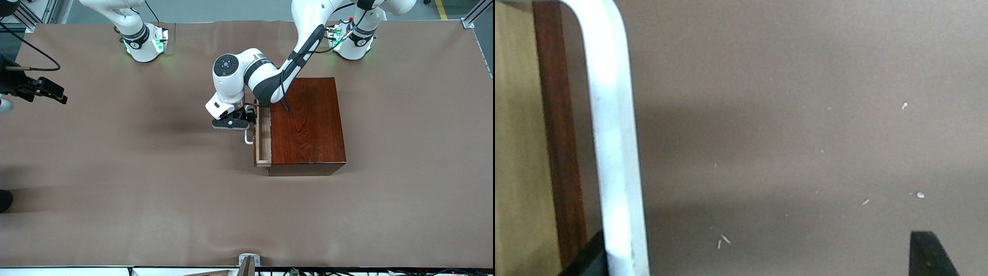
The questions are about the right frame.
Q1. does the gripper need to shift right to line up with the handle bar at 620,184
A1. No

